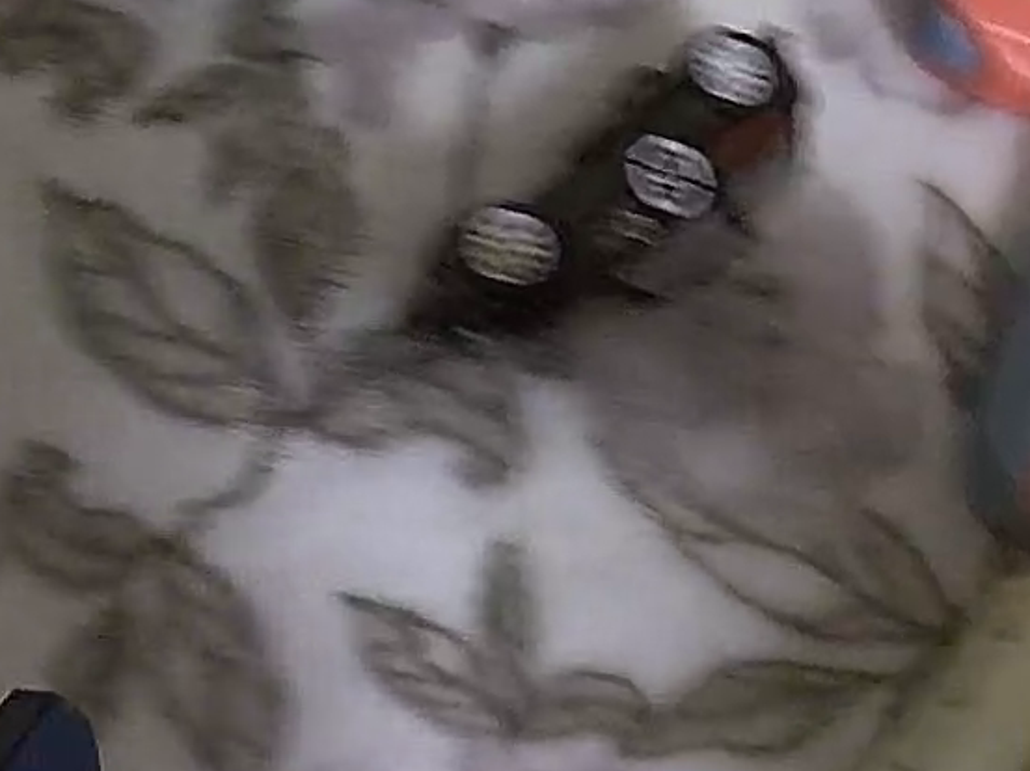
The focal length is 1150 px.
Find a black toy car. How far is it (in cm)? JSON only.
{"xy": [652, 202], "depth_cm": 16.4}
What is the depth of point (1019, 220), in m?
0.198
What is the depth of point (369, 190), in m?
0.192
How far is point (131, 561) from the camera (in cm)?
17.3
